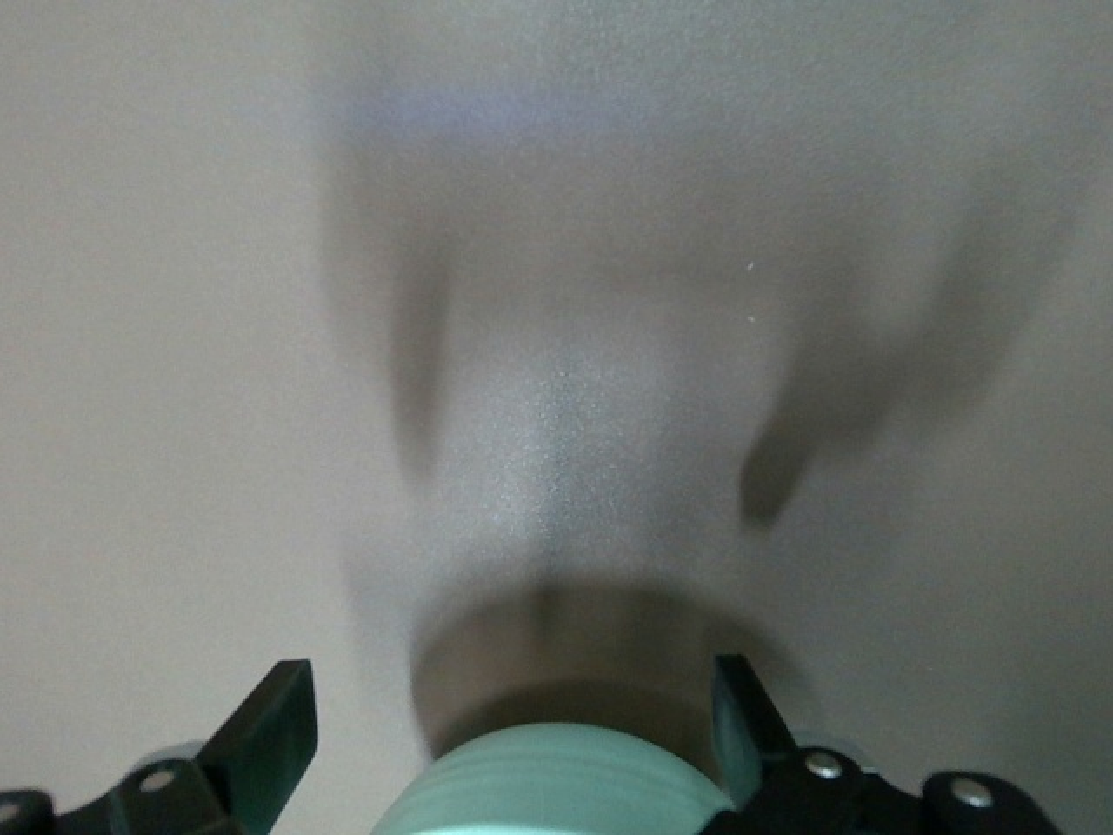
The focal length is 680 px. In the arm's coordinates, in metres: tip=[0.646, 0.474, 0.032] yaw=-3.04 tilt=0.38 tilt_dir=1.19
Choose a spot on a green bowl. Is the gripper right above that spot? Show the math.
Green bowl: at (527, 778)
Going straight down, the gripper lands at: (541, 583)
Offset right in the picture ≈ 0.003 m
Offset up in the picture ≈ -0.030 m
Picture right, in the arm's axes = (cos(yaw), sin(yaw)) = (cos(-3.04), sin(-3.04)) = (-0.995, -0.101)
Picture up, in the arm's axes = (-sin(yaw), cos(yaw)) = (0.101, -0.995)
Move = offset right × picture right + offset up × picture up = 0.003 × (-0.995, -0.101) + (-0.030) × (0.101, -0.995) = (-0.006, 0.030) m
Goal = tip + move = (0.646, 0.474) + (-0.006, 0.030) = (0.640, 0.504) m
Length of the move = √((-0.006)² + 0.030²) = 0.031 m
Lined up (within 0.02 m)? 0.031 ≥ 0.02, so no
